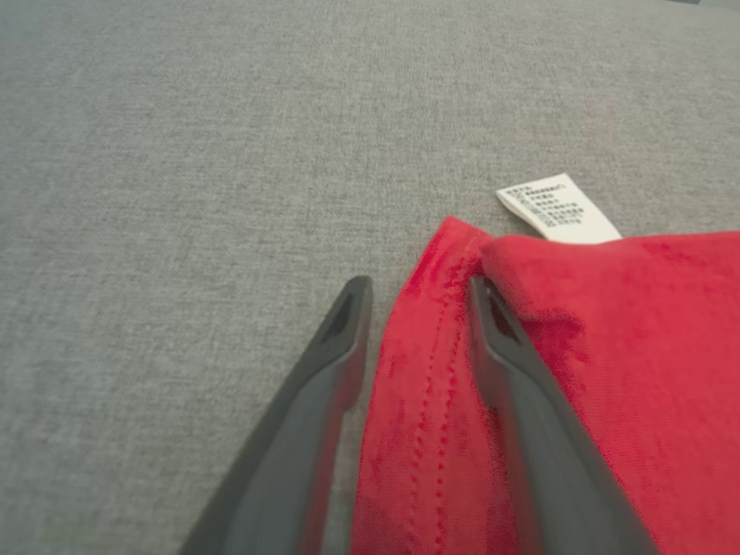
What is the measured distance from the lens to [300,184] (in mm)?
127

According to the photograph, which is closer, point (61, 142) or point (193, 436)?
point (193, 436)

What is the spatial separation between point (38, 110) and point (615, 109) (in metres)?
0.219

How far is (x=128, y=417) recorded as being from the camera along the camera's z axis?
0.094m

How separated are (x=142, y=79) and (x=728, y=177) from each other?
0.724 feet

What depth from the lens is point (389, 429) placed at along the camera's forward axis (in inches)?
3.47

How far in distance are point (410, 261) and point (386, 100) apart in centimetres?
7.3

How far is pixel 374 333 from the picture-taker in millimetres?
103

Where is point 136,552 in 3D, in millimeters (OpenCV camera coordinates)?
(-45, 54, 81)

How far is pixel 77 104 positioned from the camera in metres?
0.154

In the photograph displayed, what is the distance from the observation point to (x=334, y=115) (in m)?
0.143

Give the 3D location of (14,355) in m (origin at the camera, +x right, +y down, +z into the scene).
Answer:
(-0.087, 0.019, 0.103)

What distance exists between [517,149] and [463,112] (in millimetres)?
26

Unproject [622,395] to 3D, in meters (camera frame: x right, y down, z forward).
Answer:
(0.060, 0.028, 0.089)

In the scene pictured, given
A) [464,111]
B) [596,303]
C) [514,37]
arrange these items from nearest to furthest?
[596,303] → [464,111] → [514,37]

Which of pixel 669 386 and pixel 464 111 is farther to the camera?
pixel 464 111

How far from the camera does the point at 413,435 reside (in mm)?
87

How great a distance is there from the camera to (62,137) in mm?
144

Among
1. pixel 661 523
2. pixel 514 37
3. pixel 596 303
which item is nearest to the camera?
pixel 661 523

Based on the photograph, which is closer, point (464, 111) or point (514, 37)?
point (464, 111)

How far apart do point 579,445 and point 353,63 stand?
15.7cm

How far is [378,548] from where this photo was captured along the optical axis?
78mm

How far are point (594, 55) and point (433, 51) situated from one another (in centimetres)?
7.2
